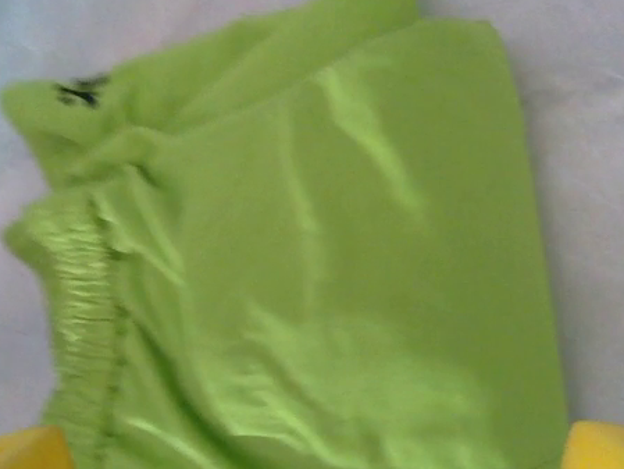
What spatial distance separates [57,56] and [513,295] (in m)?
0.311

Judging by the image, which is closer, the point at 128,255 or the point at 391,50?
the point at 391,50

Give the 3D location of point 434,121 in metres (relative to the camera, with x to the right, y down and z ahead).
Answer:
(0.037, -0.034, 0.167)

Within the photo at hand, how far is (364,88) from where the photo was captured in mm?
165

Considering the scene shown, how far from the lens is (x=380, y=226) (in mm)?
164

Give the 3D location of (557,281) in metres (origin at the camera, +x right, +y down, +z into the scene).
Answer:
(0.086, 0.016, 0.190)

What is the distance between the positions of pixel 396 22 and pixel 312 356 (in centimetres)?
12.1

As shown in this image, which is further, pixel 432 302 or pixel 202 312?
pixel 202 312

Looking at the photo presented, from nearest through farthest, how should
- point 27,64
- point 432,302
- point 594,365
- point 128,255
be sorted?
point 432,302 < point 594,365 < point 128,255 < point 27,64

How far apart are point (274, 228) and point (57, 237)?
144 mm

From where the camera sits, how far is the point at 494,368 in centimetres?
16.2

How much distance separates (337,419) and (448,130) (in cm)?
10.0

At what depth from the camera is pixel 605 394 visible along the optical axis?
182mm

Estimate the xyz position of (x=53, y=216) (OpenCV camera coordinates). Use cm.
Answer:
(-12.7, -0.9, 26.6)

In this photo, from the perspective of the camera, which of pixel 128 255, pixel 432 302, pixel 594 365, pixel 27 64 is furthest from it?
pixel 27 64

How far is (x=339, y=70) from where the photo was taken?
16.9cm

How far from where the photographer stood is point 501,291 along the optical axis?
0.541 feet

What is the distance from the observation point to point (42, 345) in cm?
35.7

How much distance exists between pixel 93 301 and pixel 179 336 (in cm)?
6.3

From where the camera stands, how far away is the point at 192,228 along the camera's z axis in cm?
20.0

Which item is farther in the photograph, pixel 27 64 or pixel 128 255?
pixel 27 64

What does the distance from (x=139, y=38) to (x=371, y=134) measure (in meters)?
0.194

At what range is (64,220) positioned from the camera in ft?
0.860
